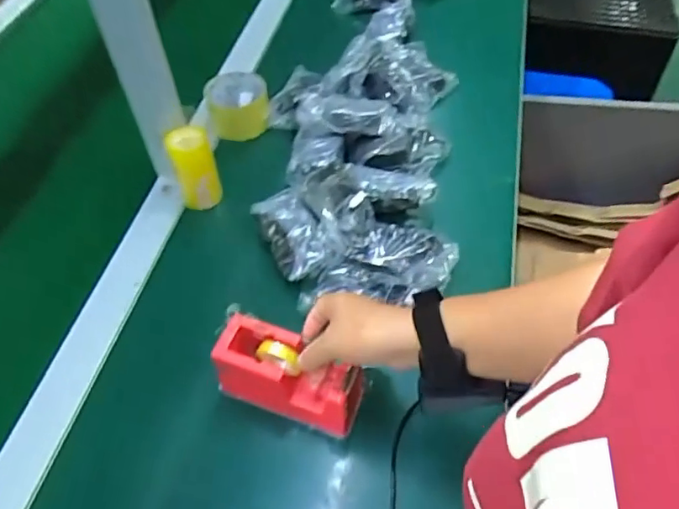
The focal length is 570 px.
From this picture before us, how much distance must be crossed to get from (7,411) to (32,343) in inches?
6.16

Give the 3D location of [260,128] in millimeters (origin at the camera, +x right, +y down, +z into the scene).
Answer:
(-108, -173, 780)

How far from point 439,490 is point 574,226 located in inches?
23.80

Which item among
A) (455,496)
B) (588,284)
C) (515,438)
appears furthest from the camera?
(455,496)

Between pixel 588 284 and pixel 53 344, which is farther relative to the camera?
pixel 53 344

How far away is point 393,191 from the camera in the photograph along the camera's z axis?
662 mm

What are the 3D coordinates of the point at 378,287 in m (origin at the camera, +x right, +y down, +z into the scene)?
(0.040, 0.034, 0.580)

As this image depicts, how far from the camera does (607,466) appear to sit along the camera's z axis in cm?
19.1

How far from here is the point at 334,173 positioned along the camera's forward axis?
0.653 metres

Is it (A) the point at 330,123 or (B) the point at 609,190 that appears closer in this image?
(A) the point at 330,123

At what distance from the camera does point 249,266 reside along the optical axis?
78.1cm

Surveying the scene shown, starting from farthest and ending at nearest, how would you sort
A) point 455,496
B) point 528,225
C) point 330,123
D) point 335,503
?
point 528,225 → point 330,123 → point 455,496 → point 335,503

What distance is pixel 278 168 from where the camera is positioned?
801 millimetres

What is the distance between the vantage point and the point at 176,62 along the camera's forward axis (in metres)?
1.823

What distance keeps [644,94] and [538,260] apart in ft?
3.035

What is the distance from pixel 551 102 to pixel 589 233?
231mm

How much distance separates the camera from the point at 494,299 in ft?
1.379

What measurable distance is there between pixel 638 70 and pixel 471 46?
1.941 feet

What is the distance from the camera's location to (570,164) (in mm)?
1028

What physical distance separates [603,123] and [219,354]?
2.578 ft

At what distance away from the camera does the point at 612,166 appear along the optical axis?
3.341ft

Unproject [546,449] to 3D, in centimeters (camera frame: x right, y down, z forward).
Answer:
(7.9, 7.5, 21.7)

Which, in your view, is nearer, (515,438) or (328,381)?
(515,438)
